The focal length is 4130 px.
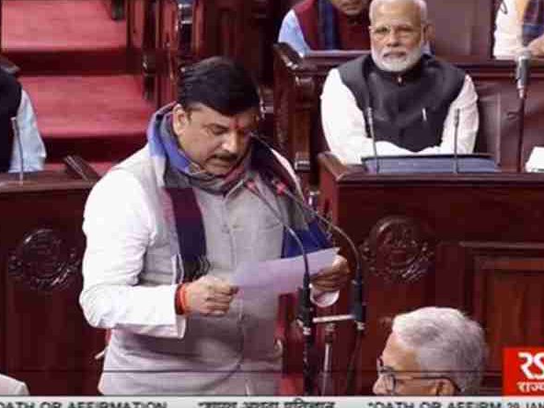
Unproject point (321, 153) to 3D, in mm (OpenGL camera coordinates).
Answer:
(147, 150, -12243)

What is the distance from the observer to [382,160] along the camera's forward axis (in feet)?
37.6

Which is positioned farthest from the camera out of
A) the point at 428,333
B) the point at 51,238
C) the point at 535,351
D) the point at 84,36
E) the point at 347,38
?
the point at 84,36

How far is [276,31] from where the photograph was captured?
1538cm

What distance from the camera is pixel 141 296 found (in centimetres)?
817

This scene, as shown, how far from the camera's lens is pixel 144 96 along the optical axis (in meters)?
17.1

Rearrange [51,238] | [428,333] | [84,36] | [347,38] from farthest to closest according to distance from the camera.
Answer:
[84,36] → [347,38] → [51,238] → [428,333]

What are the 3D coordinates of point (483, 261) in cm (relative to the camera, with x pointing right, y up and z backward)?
(58, -16, -1136)

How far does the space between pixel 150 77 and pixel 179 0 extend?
1.98 metres

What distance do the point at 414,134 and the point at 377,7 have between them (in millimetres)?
412

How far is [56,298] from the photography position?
1091cm

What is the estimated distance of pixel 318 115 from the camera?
526 inches

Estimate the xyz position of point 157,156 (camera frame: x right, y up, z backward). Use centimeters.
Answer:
(-23, 10, -842)

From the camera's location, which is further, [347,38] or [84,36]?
[84,36]

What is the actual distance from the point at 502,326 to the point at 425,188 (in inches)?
17.0

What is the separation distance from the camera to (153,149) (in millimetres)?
8444

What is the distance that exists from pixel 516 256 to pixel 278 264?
3.36m

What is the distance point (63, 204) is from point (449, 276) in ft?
3.71

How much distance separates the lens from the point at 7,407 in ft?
19.0

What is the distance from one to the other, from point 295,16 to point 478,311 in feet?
10.1

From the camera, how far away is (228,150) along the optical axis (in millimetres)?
8367

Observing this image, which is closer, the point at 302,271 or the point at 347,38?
the point at 302,271
